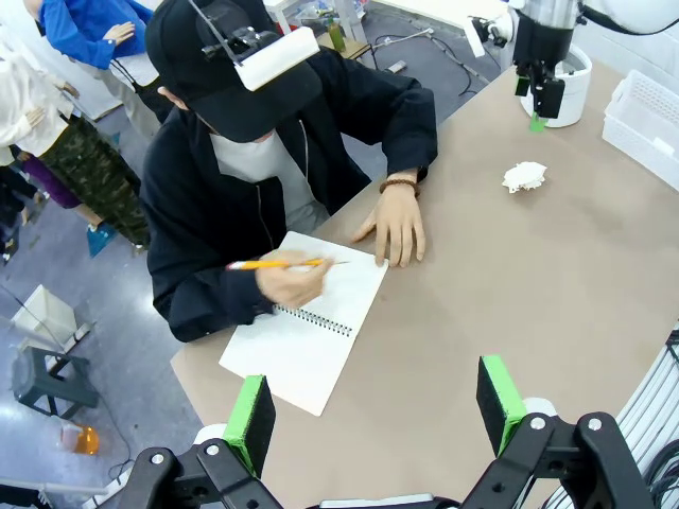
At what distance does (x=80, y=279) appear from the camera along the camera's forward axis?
2.13 m

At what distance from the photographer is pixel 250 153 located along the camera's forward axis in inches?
24.99

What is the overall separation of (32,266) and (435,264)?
3.19 meters

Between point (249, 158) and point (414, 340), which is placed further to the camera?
point (249, 158)

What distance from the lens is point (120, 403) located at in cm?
162.9

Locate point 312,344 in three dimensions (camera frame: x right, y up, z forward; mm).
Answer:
(-41, -137, 607)

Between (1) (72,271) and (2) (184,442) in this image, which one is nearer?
(2) (184,442)

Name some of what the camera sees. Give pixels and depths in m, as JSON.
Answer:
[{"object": "paper", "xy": [524, 176], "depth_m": 0.613}]

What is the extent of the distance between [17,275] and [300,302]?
3.24 meters

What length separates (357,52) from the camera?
6.073ft

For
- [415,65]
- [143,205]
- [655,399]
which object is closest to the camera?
[655,399]

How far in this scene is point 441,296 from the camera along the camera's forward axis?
0.58 m

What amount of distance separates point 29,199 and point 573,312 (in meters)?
4.18

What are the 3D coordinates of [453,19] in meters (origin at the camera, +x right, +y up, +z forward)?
(0.334, 0.693, 0.923)

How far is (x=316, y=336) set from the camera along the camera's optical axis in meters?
0.61

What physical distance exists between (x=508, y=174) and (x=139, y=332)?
1.85 meters

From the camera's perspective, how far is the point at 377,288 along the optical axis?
0.62 metres

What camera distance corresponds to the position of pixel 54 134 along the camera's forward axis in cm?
127.6
